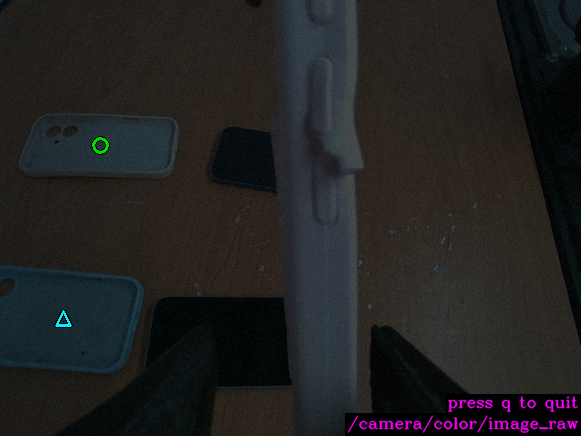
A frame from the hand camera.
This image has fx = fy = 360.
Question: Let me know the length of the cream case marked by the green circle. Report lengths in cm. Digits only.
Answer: 15.7

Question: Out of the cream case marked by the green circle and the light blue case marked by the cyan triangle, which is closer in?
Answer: light blue case

